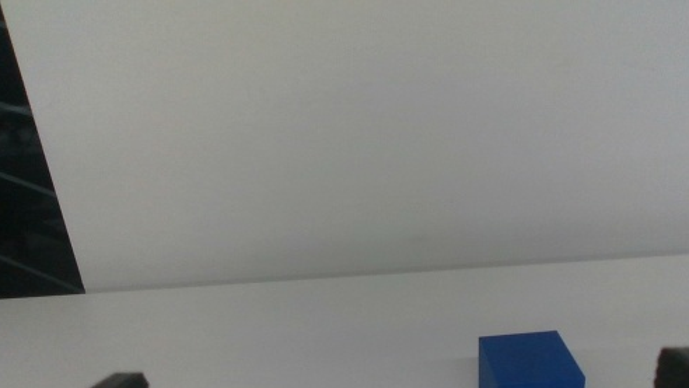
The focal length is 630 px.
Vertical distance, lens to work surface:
271 mm
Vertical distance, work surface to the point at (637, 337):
0 mm
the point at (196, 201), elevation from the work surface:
70 mm
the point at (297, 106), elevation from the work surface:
152 mm
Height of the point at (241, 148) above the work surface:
118 mm
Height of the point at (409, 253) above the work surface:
0 mm
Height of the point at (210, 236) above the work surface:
33 mm
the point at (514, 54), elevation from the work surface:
185 mm
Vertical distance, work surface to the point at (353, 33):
212 mm
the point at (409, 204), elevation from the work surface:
51 mm
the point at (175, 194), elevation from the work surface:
78 mm
